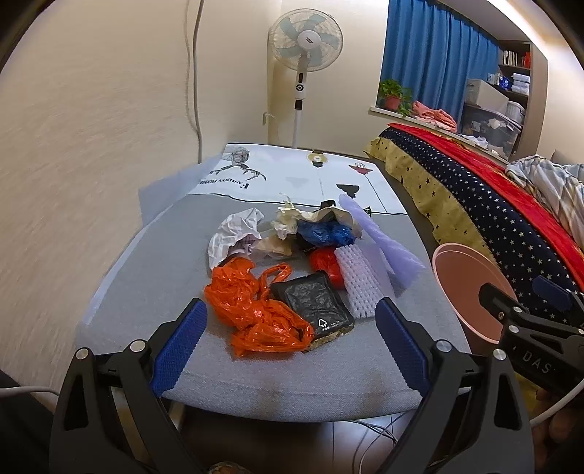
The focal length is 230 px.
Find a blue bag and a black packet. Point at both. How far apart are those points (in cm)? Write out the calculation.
Blue bag: at (325, 233), depth ≈ 27.3 cm
Black packet: at (316, 305), depth ≈ 23.9 cm
Offset in the image plane ≈ 8.0 cm
Depth offset = 27.3 − 23.9 = 3.4 cm
Total distance = √(offset in the image plane² + depth offset²) = √(8.0² + 3.4²) = 8.7 cm
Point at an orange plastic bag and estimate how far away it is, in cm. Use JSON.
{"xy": [252, 310], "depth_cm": 20.6}
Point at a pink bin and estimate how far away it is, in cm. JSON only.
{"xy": [471, 288], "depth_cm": 39.3}
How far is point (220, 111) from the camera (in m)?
0.548
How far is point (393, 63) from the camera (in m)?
1.580
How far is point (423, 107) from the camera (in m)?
1.576
